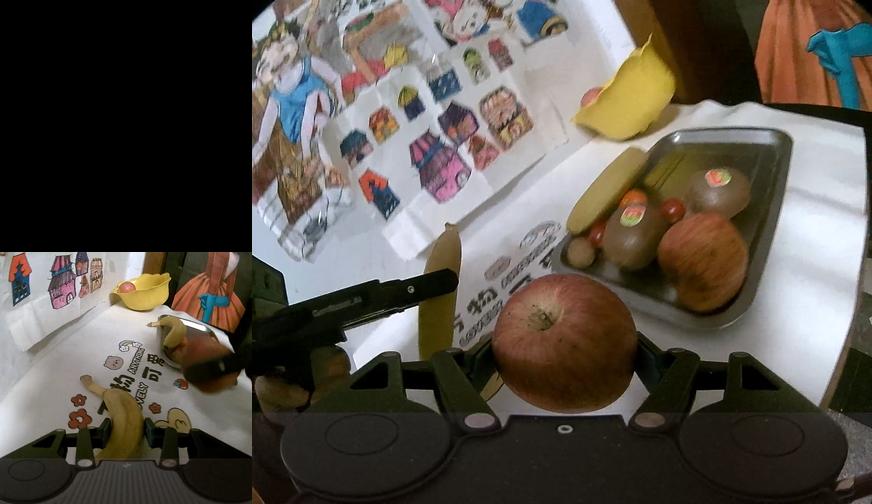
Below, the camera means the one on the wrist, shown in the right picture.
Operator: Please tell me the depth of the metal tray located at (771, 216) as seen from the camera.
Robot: 197 millimetres
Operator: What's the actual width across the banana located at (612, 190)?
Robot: 33 millimetres
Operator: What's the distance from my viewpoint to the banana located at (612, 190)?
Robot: 281 millimetres
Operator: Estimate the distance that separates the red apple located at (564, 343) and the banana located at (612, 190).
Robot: 215 millimetres
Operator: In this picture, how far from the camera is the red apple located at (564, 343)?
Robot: 98 millimetres
